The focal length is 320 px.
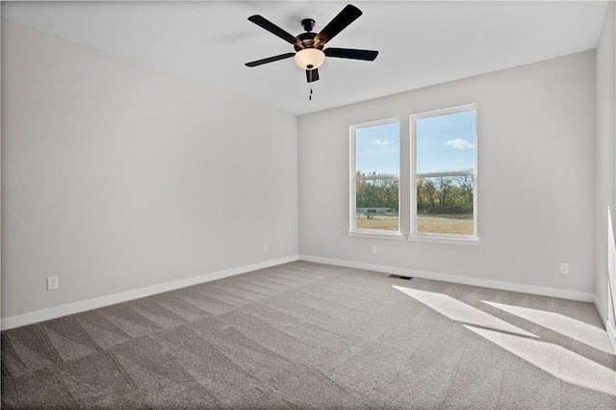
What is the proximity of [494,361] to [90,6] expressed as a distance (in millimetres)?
4180

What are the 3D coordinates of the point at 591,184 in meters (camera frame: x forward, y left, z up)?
(3.43, -3.07, 0.22)

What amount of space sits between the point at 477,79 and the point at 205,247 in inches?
169

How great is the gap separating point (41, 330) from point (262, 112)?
3991mm

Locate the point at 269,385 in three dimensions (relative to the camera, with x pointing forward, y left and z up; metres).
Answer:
(1.94, 0.24, -1.10)

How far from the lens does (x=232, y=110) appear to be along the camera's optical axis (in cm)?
481

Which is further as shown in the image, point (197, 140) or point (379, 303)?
point (197, 140)

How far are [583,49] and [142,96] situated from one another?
195 inches

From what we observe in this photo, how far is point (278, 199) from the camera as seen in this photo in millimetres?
5617

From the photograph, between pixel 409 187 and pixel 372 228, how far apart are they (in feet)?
3.10

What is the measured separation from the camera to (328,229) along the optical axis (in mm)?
5633

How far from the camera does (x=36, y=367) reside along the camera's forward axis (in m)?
2.15

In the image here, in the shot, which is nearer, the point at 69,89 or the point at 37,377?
the point at 37,377

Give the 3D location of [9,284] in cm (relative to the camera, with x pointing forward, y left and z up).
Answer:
(279, 263, -70)

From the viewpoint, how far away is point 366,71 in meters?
3.96

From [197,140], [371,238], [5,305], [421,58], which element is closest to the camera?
[5,305]

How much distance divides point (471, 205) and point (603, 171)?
4.76 feet

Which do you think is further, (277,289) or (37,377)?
(277,289)

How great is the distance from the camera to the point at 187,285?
13.7ft

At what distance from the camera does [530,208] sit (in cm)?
375

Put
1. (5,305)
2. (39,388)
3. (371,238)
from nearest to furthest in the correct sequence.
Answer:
1. (39,388)
2. (5,305)
3. (371,238)

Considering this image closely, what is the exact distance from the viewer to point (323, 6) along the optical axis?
2.63 m

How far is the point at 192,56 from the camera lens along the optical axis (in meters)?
3.54
